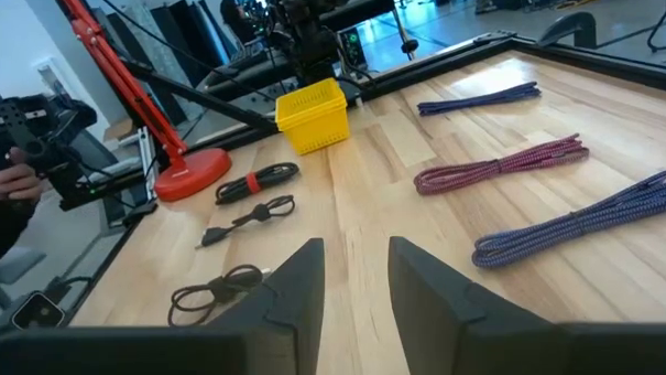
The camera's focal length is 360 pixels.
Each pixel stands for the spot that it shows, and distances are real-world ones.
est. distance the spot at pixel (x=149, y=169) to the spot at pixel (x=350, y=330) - 554 millimeters
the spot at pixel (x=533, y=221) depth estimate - 303 millimeters
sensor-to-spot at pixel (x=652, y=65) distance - 428 millimeters
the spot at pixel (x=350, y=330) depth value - 271 millimeters
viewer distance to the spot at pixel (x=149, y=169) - 666 millimeters
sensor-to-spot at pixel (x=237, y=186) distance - 523 millimeters
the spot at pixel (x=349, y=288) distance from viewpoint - 308 millimeters
